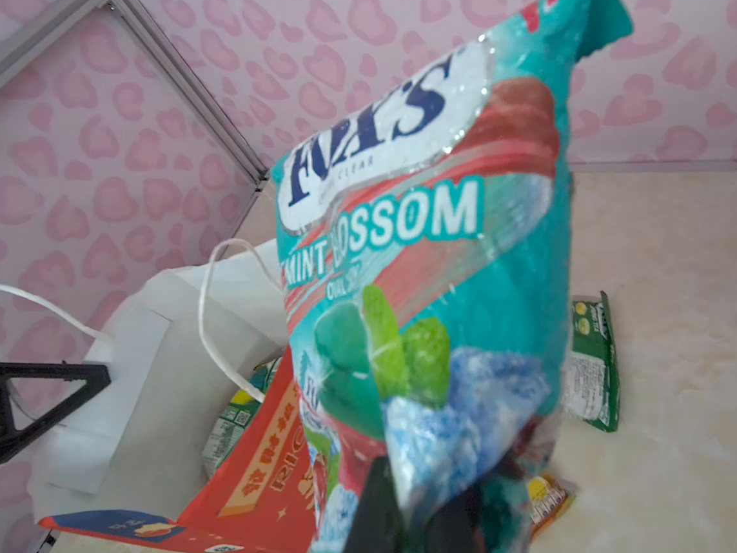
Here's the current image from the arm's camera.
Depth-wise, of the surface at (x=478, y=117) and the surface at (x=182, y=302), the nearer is the surface at (x=478, y=117).
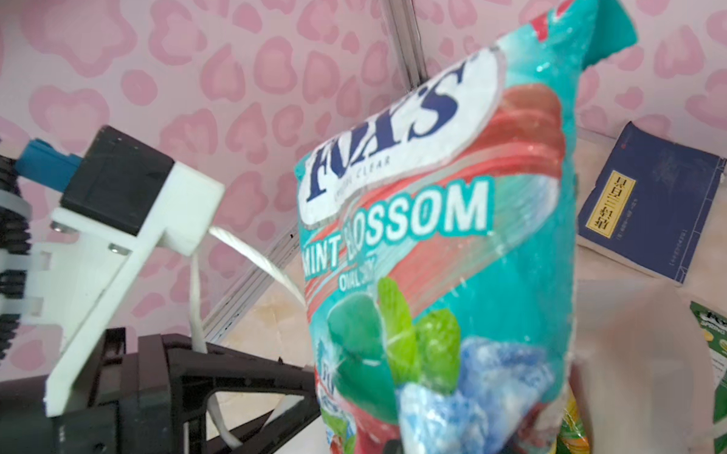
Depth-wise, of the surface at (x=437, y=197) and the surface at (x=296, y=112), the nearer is the surface at (x=437, y=197).
